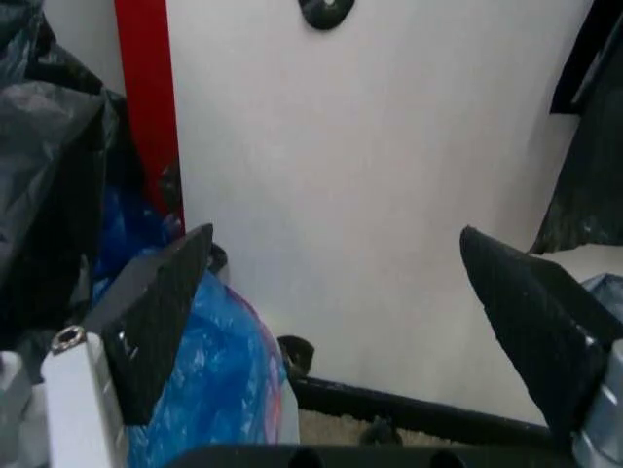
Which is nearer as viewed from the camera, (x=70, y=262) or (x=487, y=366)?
(x=70, y=262)

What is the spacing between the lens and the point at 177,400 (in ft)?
1.106

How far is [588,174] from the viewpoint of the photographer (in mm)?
292

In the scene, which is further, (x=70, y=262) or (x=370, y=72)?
(x=370, y=72)

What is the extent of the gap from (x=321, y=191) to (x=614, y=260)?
36.6 centimetres

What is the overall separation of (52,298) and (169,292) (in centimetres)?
20.7

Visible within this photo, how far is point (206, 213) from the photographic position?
44.5cm

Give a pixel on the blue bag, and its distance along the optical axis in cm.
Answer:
(200, 385), 33.6 cm

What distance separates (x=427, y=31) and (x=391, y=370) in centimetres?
36.0

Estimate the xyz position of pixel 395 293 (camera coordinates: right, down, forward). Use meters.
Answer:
(0.125, 0.060, 0.445)

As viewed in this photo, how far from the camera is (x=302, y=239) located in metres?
0.438

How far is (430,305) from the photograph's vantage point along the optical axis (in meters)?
0.444

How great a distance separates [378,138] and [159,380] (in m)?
0.335

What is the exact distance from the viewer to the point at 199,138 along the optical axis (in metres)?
0.409

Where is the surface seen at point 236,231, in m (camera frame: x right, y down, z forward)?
(-0.101, -0.006, 0.449)

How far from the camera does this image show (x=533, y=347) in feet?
0.288

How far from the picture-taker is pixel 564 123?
0.343 meters

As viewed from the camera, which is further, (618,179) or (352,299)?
(352,299)
